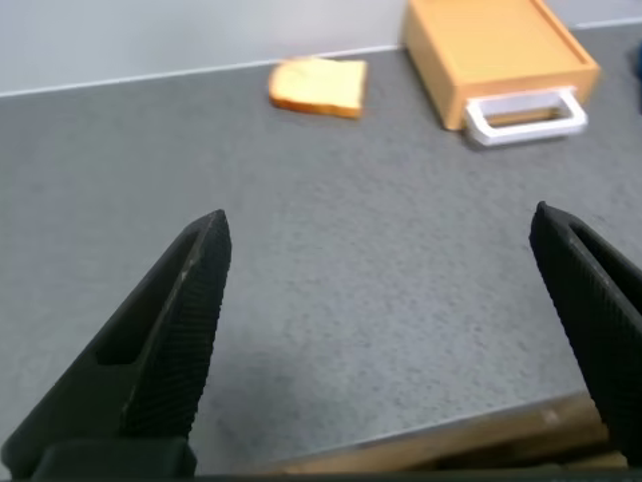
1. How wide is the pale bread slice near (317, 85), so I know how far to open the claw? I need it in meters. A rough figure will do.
0.13
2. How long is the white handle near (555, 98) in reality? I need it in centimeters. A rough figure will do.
15
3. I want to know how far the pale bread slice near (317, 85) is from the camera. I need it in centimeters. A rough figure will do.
60
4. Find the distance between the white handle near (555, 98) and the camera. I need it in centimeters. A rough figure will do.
57
